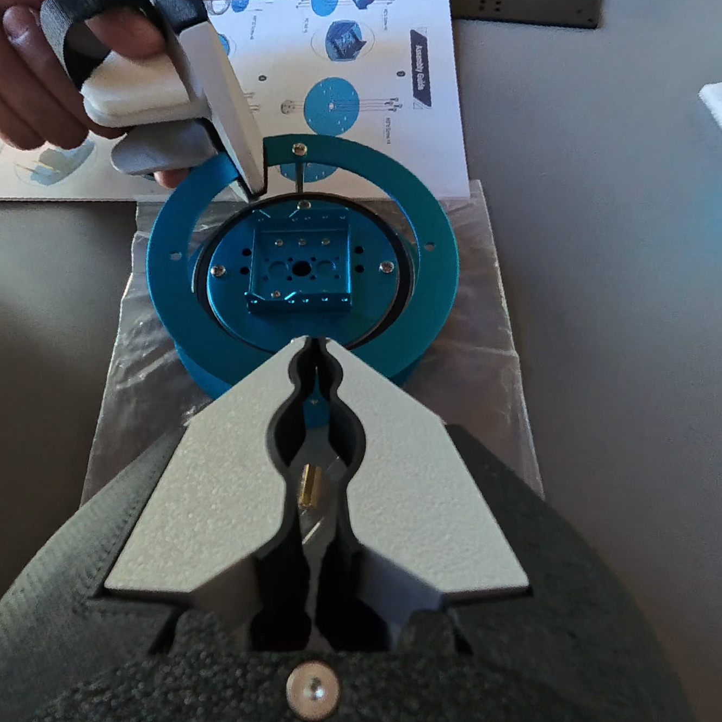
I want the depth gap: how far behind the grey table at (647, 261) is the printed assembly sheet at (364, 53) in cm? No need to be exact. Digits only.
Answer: 7
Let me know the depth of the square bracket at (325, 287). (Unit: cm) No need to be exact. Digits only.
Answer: 18
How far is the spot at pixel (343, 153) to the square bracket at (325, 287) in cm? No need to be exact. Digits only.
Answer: 6
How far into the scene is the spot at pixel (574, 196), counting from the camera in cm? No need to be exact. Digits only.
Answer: 24
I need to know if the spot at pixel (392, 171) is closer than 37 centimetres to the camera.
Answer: yep
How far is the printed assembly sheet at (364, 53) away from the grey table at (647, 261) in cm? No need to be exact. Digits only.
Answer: 21
